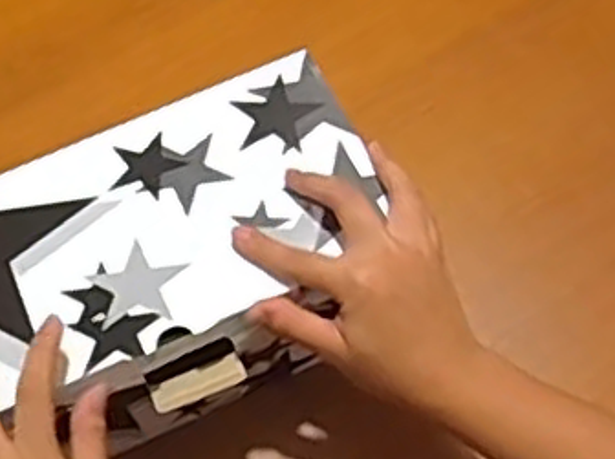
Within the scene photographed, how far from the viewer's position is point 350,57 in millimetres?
748

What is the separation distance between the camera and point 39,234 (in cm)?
57.4

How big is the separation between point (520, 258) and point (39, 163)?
302mm

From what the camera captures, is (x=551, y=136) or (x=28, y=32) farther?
(x=28, y=32)

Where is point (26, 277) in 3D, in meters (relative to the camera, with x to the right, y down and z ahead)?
(-0.149, 0.025, 0.556)

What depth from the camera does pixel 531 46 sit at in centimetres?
74.2

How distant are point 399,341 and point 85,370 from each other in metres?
0.156

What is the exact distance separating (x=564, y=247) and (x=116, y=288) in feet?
0.957

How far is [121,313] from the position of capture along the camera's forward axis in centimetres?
54.0

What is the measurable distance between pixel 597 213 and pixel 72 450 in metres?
0.364

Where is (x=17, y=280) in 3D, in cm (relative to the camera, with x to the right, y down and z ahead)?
(-15.3, 2.7, 55.5)

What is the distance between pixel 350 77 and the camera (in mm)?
742

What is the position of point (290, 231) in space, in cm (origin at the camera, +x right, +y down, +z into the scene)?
(-0.9, 0.1, 56.4)

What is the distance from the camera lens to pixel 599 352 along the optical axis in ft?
2.106

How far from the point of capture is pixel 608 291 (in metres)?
0.657

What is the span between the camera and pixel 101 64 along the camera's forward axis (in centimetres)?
77.3

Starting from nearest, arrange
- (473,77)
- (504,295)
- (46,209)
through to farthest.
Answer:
(46,209), (504,295), (473,77)

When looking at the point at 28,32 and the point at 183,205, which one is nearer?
the point at 183,205

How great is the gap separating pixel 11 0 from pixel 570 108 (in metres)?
0.414

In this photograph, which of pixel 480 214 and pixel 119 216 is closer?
pixel 119 216

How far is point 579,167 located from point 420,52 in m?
0.139

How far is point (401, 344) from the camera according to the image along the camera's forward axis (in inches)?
19.92

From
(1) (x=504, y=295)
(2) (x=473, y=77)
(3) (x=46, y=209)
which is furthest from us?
(2) (x=473, y=77)
